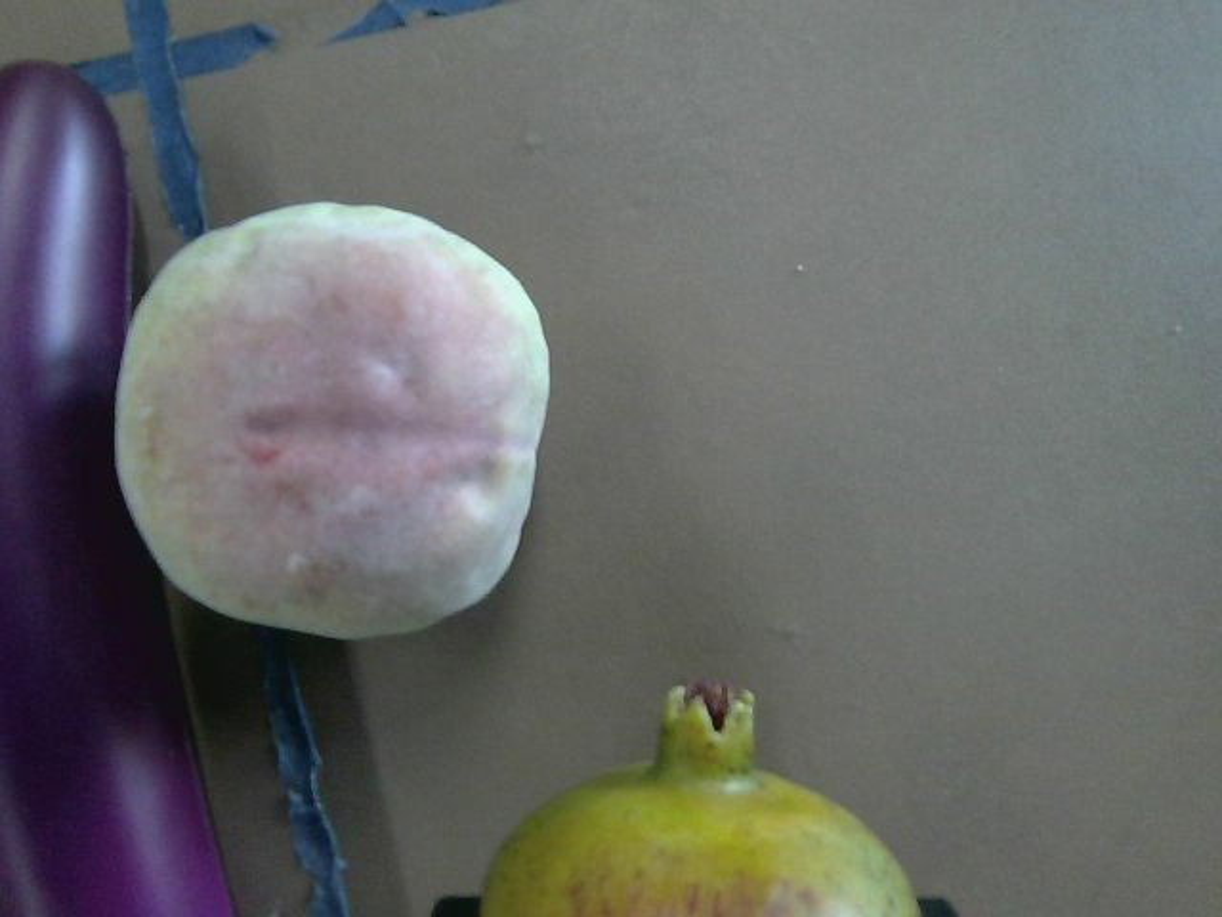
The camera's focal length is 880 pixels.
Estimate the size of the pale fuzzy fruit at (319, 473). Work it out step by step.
True size ≈ 7.1 cm
Edges: (294, 630), (362, 207)
Size in pixels = √((362 - 294)² + (630 - 207)²) = 428 px
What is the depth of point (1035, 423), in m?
0.202
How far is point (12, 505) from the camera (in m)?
0.159
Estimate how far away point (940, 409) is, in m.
0.202
